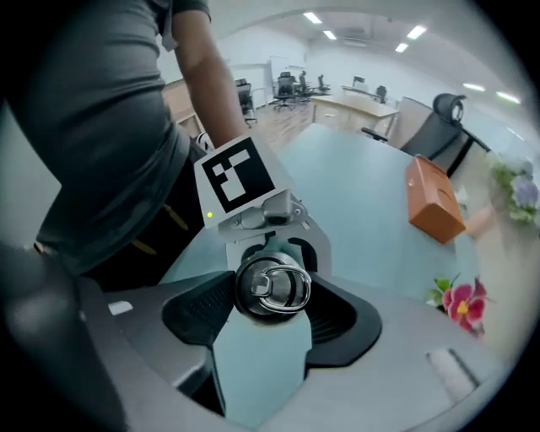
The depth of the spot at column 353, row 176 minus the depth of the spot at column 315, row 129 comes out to -18 centimeters.
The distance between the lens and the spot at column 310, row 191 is 30 centimeters.
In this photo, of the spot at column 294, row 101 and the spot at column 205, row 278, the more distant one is the spot at column 294, row 101.
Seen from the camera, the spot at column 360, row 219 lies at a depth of 25 centimeters.
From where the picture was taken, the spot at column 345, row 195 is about 29 centimeters away.
